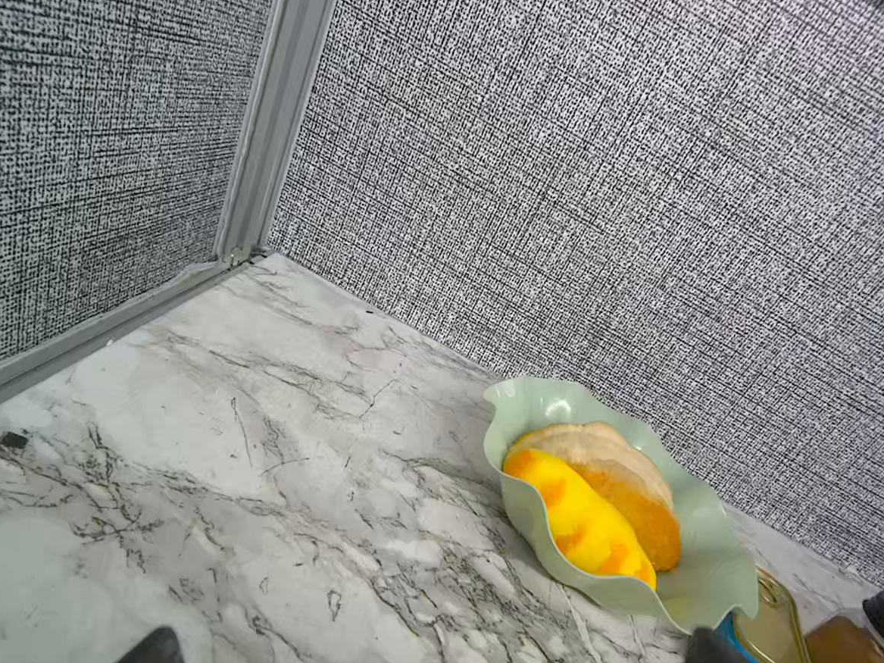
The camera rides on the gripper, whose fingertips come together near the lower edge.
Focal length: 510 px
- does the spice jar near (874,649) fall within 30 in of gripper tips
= Yes.
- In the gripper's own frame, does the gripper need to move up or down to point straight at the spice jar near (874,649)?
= Down.
